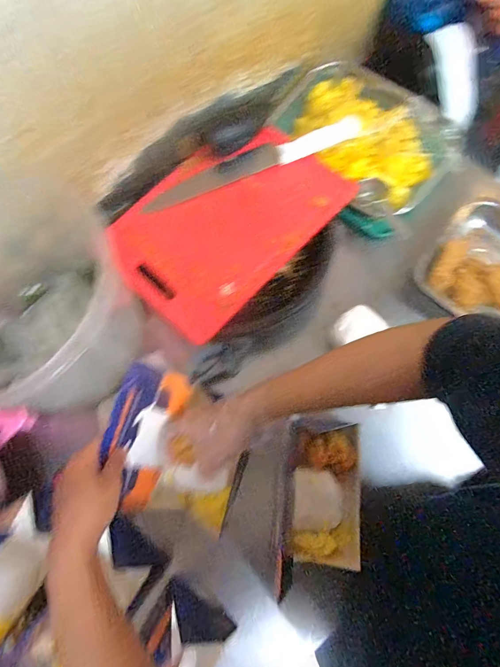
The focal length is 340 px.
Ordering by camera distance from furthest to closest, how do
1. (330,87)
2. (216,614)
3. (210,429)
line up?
(330,87) > (216,614) > (210,429)

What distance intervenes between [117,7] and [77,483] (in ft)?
1.688

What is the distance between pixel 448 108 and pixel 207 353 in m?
0.615

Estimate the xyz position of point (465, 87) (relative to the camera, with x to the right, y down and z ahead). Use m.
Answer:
(0.382, -0.436, 0.601)

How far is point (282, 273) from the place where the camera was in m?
0.513

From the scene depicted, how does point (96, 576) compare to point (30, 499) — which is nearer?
point (96, 576)

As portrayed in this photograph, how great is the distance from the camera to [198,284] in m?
0.489

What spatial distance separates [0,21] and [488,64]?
38.00 inches

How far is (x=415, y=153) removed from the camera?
0.567 metres

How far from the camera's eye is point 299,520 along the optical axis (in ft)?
1.408

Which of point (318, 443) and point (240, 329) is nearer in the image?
point (318, 443)

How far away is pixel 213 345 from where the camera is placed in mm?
501

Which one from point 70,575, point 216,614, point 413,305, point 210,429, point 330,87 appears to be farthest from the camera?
point 330,87

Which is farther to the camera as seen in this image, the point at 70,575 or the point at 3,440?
the point at 3,440

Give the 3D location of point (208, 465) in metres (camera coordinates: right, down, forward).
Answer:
(-0.045, 0.143, 0.368)

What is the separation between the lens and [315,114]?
0.610 metres

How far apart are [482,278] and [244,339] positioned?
38.7 cm

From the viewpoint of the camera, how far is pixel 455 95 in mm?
604

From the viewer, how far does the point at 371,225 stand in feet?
1.824

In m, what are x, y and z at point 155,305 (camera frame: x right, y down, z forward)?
(-0.132, -0.038, 0.470)

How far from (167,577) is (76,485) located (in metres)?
0.215

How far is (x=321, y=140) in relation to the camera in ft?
1.692

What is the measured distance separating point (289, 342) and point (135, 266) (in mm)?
258
